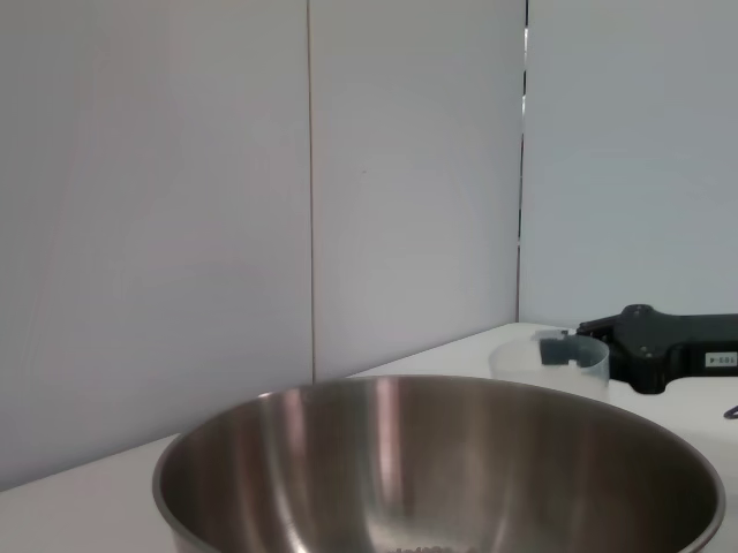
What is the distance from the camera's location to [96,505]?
443 millimetres

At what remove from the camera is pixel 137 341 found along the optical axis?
533 millimetres

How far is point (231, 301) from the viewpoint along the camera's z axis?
0.59 m

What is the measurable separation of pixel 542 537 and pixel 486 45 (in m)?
0.65

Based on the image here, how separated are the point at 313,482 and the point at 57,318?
24.2cm

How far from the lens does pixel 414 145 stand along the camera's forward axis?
0.76 m

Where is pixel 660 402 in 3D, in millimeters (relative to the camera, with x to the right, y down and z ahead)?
(261, 108, 618)

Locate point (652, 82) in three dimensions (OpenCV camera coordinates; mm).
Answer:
(332, -226, 810)

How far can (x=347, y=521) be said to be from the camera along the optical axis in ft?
1.16

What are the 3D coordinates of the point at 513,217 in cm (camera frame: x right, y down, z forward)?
(20.1, -8.2, 92.6)

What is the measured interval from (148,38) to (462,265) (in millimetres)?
463

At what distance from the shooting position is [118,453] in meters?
0.52

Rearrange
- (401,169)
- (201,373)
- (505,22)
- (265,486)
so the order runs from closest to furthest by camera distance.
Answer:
(265,486)
(201,373)
(401,169)
(505,22)

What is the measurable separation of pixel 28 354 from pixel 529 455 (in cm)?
33.2

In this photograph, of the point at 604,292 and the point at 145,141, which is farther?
the point at 604,292

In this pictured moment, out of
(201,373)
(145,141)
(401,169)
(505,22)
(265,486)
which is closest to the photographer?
(265,486)

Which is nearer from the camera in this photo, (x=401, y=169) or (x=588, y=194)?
(x=401, y=169)

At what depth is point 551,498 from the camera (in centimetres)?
33.7

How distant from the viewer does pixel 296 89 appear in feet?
2.05

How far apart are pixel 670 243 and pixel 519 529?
1.882ft

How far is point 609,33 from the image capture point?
0.84m

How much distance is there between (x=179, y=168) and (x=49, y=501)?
0.827 feet

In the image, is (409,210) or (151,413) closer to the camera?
(151,413)
